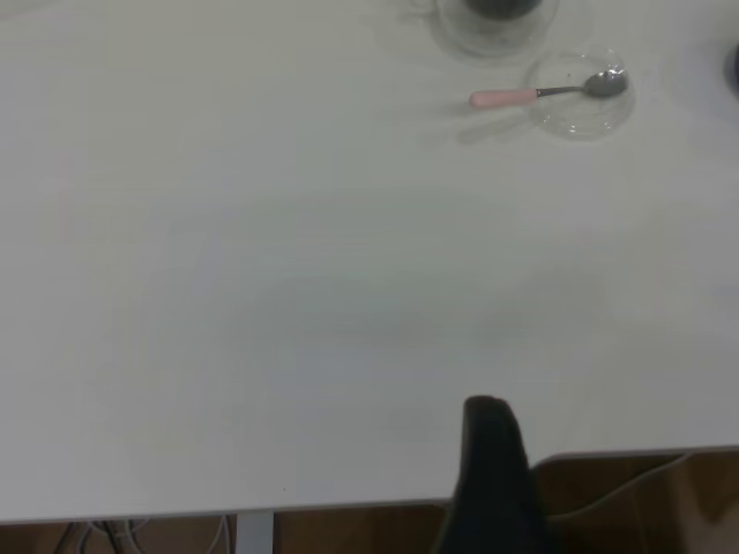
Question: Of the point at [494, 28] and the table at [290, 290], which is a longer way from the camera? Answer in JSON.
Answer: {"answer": "point at [494, 28]"}

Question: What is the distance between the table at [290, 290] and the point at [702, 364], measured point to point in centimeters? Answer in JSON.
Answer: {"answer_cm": 28.5}

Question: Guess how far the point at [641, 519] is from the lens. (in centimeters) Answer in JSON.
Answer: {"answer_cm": 107.4}

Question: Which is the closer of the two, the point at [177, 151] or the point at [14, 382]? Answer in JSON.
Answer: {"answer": "point at [14, 382]"}

